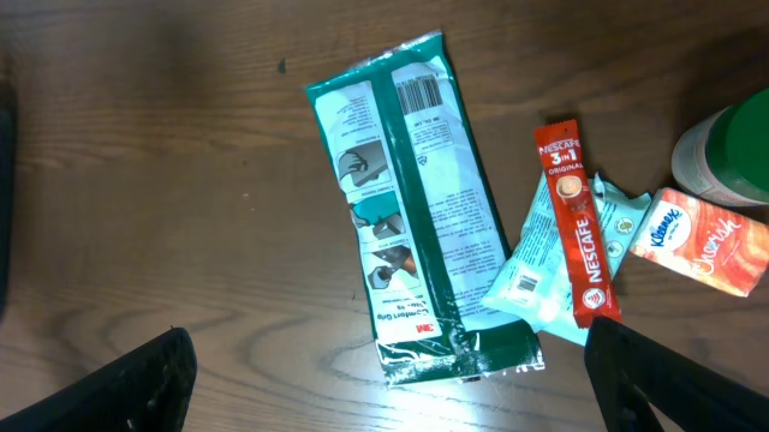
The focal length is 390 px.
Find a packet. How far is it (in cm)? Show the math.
Position in the image: (391, 118)
Edges: (368, 60), (467, 376)
Apparent size = sqrt((467 - 368)**2 + (376 - 60)**2) = 331 px
Real size ~ 30.1 cm
Distance = focal length * real size / apparent size = 390 * 30.1 / 331 = 35.5 cm
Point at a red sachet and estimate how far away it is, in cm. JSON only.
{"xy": [559, 148], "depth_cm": 29.6}
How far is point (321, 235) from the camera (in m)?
0.39
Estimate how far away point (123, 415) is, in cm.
7.1
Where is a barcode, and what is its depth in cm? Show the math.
Position in the image: (417, 90)
Edges: (399, 99), (438, 88)
Apparent size = sqrt((438 - 399)**2 + (99 - 88)**2) = 41 px
Real size ~ 3.6 cm
Distance = focal length * real size / apparent size = 390 * 3.6 / 41 = 34.2 cm
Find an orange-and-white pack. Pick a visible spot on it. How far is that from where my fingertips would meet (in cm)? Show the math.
Where the fingertips would meet: pixel (380, 357), depth ~ 9.5 cm
Orange-and-white pack: pixel (695, 238), depth ~ 27.0 cm
Forward = object depth - fingertip depth = 27.0 - 9.5 = 17.5 cm
Right of the fingertips ~ 22.0 cm
Down from the fingertips ~ -1.8 cm
Total distance = sqrt(forward**2 + right**2 + down**2) = sqrt(17.5**2 + 22.0**2 + (-1.8)**2) = 28.2 cm
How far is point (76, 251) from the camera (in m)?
0.50
